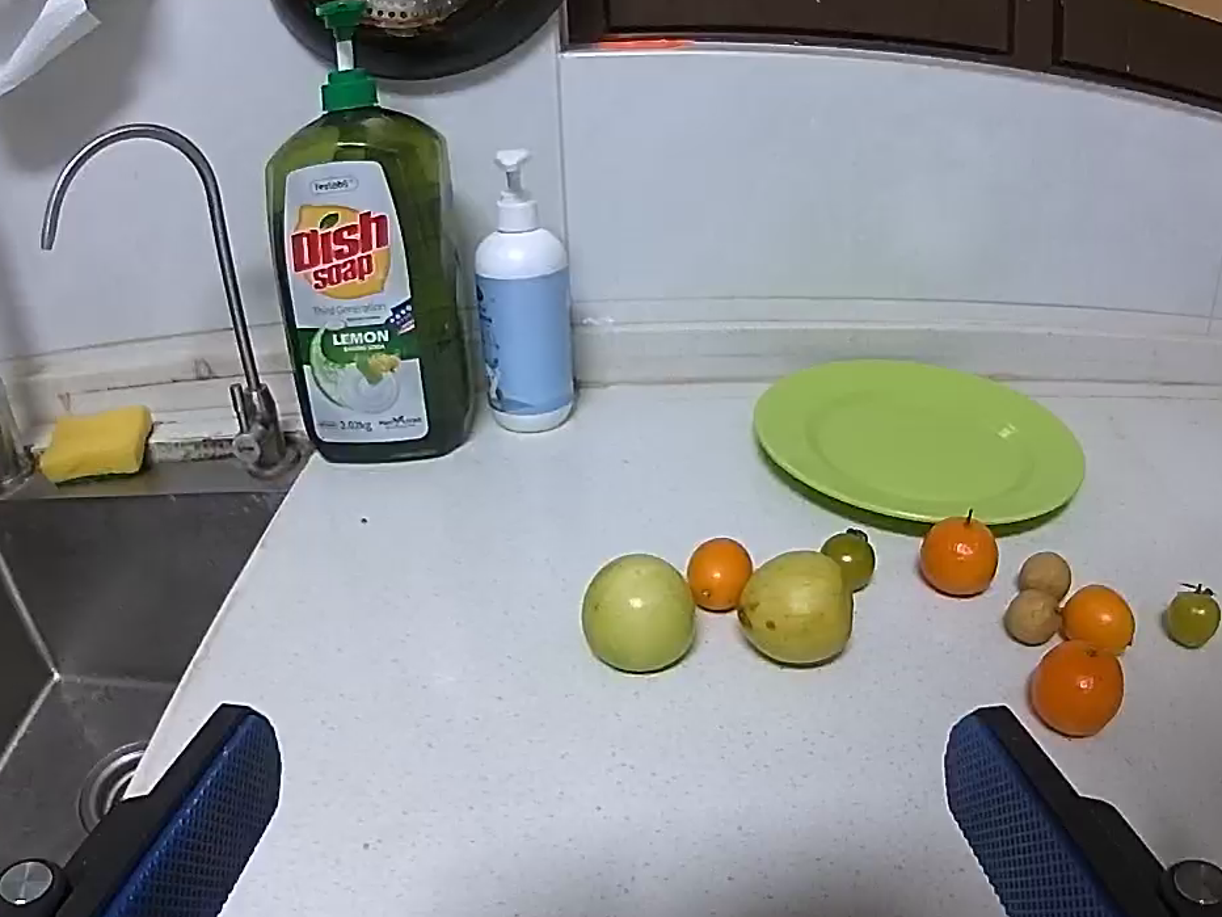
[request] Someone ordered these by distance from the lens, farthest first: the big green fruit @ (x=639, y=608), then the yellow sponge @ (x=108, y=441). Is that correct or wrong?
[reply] wrong
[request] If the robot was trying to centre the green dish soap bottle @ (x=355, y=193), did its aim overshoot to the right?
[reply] yes
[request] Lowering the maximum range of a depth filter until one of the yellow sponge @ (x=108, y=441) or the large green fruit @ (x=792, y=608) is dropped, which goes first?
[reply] the yellow sponge
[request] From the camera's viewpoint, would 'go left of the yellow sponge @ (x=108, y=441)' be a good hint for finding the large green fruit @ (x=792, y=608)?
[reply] no
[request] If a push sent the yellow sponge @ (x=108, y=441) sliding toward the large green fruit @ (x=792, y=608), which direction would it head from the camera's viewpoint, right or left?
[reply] right
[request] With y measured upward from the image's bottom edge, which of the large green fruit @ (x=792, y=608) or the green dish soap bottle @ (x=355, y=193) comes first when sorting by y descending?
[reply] the green dish soap bottle
